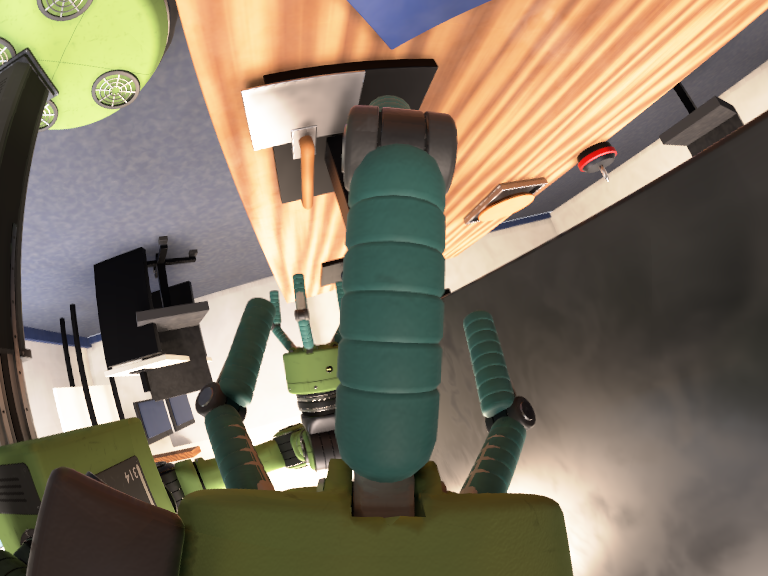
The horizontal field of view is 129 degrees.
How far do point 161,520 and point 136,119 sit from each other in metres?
1.416

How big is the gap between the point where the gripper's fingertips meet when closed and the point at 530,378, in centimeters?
9.5

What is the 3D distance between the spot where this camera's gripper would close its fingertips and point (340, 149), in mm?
294

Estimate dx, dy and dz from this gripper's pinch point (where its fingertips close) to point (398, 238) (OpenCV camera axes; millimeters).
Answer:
(5, 3, -90)

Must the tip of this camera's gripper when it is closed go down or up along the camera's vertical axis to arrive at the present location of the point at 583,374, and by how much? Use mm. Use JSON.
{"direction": "down", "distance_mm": 43}

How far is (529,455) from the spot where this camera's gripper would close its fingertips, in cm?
14.0

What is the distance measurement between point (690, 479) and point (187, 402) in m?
3.087

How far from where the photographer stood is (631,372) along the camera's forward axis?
0.301 feet

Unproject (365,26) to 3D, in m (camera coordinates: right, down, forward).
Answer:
(-0.017, -0.234, 0.243)

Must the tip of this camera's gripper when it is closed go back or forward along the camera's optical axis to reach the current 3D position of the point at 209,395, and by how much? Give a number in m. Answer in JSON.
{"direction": "back", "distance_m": 0.024}

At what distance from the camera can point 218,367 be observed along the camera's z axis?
3.231m

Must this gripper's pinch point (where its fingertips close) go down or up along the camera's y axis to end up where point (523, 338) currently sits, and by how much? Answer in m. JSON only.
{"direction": "down", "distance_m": 0.033}

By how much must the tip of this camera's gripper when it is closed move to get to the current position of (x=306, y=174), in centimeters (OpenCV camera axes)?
(-9.1, -12.9, 26.4)

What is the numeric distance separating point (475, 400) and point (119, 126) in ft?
4.677

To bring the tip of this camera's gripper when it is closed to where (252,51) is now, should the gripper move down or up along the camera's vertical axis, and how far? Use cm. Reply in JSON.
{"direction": "up", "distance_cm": 19.5}

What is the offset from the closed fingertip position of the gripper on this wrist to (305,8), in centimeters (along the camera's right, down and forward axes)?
(-6.0, -21.5, 7.4)

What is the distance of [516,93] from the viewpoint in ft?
1.332

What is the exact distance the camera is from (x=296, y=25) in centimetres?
22.0

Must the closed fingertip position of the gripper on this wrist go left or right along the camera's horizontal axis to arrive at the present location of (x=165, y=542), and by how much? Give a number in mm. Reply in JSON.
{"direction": "left", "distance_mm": 26}

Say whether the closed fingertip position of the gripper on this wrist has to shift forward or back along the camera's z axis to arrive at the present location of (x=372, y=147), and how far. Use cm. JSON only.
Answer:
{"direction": "back", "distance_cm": 8.7}
